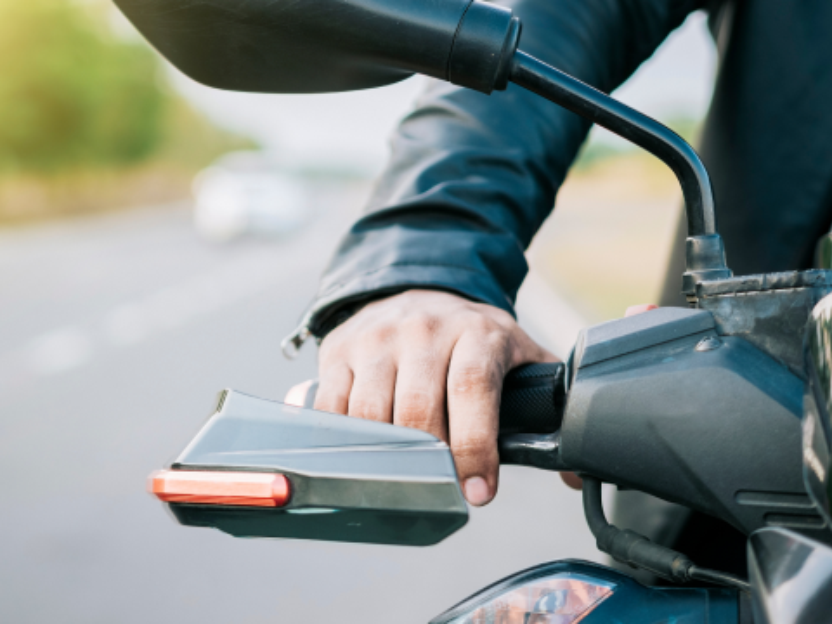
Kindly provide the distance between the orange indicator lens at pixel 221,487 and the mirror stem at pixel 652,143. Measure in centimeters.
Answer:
28.4 centimeters
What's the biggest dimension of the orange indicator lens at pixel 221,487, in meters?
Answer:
0.068 meters
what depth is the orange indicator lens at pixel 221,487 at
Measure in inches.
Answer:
27.3 inches
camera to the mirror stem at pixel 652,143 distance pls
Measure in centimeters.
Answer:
74.0 centimeters
